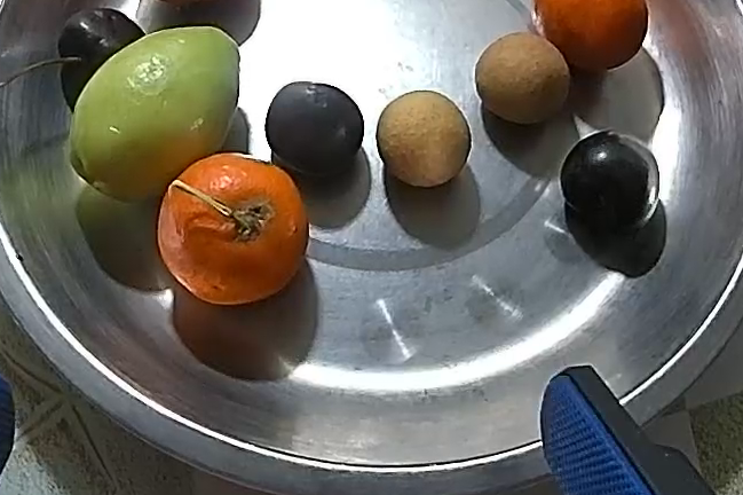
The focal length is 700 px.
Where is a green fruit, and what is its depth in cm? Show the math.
Location: (158, 103)
Edge pixels: (76, 170), (238, 47)
Size in pixels = sqrt((238 - 76)^2 + (170 - 47)^2) = 203 px
Actual size: about 5.5 cm
Depth = focal length * actual size / size in pixels = 700 * 5.5 / 203 = 19.0 cm
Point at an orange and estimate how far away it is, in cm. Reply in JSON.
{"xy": [591, 10], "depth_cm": 18.1}
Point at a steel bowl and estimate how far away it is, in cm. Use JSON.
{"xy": [393, 377], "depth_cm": 17.4}
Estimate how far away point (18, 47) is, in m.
0.199
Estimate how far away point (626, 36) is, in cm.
18.1
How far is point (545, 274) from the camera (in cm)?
18.1
